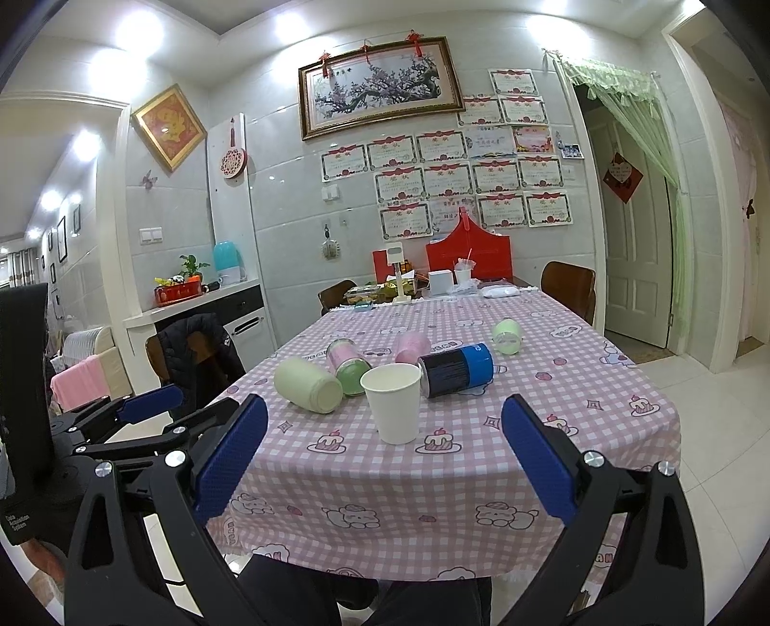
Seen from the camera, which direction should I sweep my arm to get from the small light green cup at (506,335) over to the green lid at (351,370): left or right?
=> left
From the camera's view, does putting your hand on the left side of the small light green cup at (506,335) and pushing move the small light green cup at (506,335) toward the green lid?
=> no
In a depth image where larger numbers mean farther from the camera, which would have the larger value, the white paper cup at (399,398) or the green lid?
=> the green lid
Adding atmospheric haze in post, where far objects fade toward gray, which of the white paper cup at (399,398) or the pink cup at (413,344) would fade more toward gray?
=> the pink cup
